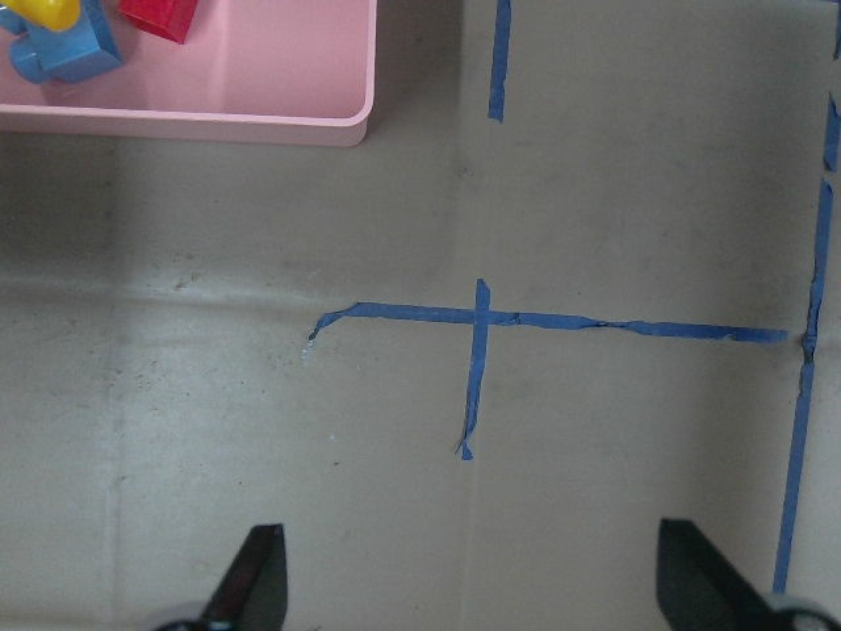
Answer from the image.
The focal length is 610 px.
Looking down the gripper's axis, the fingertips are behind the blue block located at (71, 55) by 22.5 cm.
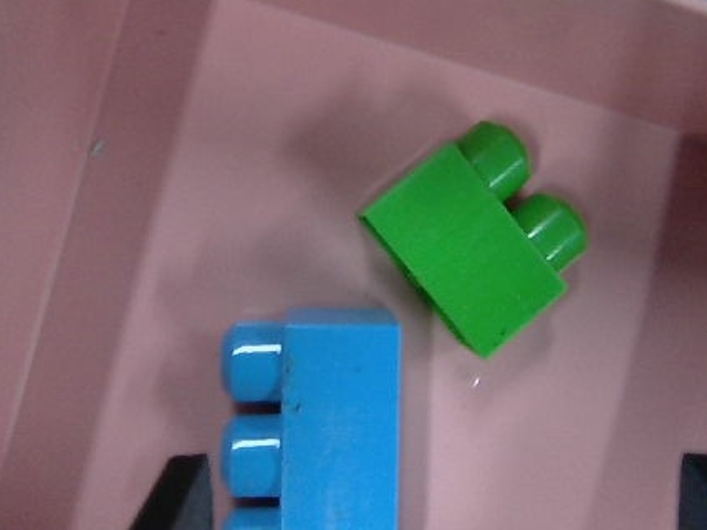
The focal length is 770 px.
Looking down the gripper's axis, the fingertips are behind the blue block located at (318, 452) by 8.1 cm.
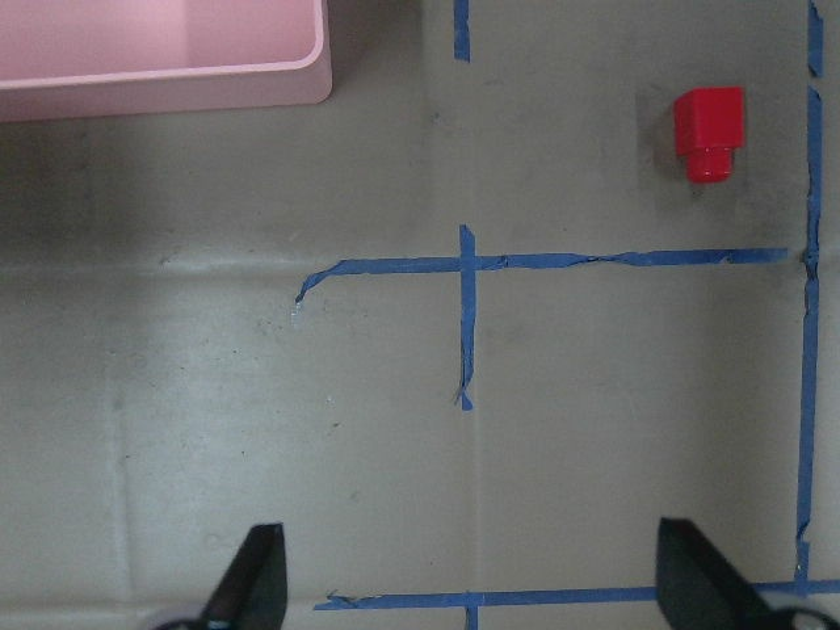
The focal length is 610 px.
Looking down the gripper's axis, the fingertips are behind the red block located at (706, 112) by 23.8 cm.
